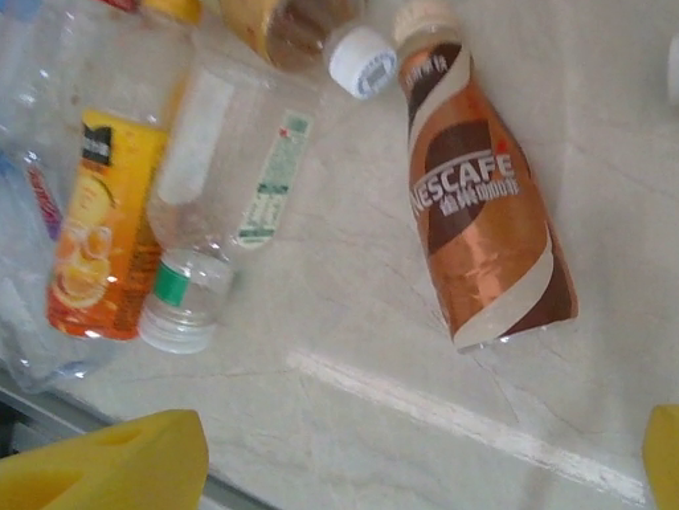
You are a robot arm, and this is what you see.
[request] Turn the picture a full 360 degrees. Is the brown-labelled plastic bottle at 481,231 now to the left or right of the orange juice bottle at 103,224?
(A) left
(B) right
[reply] B
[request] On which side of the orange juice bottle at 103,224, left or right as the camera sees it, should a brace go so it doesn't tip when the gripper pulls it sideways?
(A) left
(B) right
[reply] B
